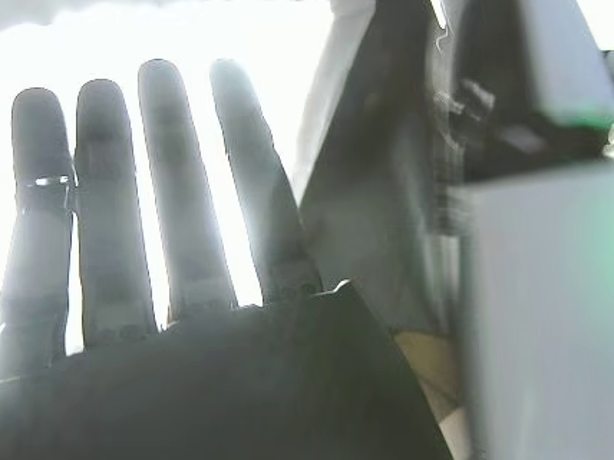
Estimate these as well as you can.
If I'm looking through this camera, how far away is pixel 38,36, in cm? I'd estimate 32.1 cm.
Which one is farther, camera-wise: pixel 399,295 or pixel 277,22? The more distant is pixel 399,295.
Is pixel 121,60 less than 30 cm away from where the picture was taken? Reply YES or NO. NO
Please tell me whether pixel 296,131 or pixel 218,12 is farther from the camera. Pixel 296,131 lies farther out.
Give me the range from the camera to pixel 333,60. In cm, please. Maybe 54.4 cm.
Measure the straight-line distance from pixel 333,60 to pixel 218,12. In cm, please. approx 17.4 cm
